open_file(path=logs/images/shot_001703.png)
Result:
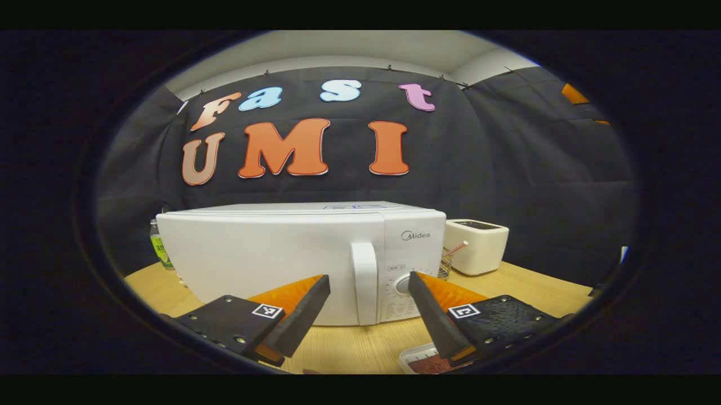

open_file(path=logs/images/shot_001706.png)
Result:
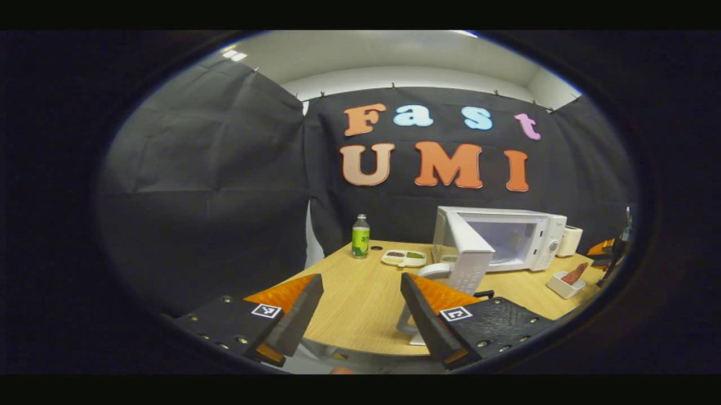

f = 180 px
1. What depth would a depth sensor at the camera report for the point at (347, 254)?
Roughly 0.707m.
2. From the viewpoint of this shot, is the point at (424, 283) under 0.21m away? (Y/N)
Y
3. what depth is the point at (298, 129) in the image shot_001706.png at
The point at (298, 129) in the image shot_001706.png sits about 1.158m away.
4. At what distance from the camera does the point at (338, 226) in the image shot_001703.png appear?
Close to 0.179m.
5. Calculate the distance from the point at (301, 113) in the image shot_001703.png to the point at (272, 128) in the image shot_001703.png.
Roughly 0.141m.
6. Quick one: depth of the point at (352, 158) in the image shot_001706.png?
That's 1.058m.
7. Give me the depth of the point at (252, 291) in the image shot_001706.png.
The camera is 0.772m from the point at (252, 291) in the image shot_001706.png.
